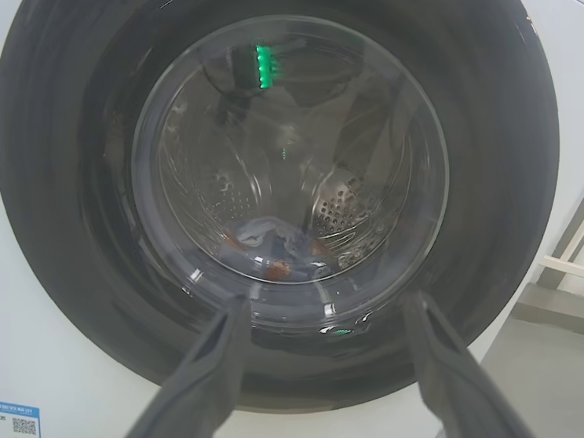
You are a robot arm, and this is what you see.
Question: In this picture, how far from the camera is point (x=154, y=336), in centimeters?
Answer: 38 centimeters

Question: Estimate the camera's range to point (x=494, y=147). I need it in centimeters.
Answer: 32 centimeters

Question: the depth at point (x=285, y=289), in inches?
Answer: 18 inches

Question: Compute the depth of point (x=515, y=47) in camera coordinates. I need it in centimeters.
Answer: 28 centimeters

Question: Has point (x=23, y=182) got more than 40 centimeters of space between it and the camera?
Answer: Nope

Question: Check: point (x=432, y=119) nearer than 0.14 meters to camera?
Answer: Nope

